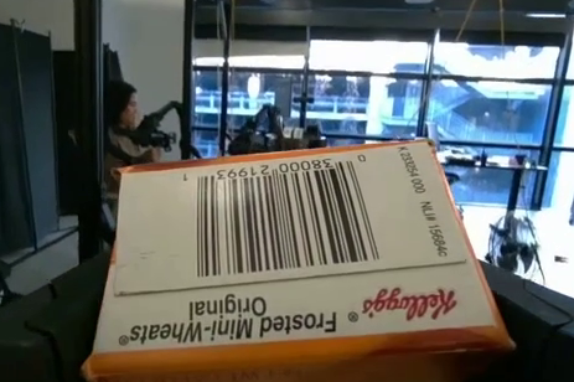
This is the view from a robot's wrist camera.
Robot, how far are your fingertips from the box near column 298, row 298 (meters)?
0.040
